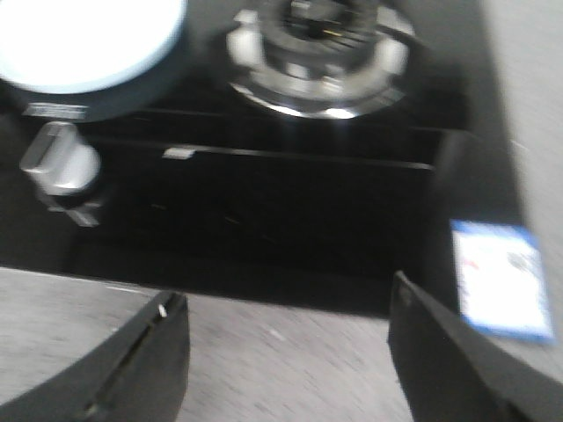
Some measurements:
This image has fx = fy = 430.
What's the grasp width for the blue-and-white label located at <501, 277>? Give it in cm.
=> 5.3
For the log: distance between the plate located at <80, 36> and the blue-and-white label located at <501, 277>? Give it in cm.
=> 40.9
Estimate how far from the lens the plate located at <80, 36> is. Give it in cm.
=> 41.4
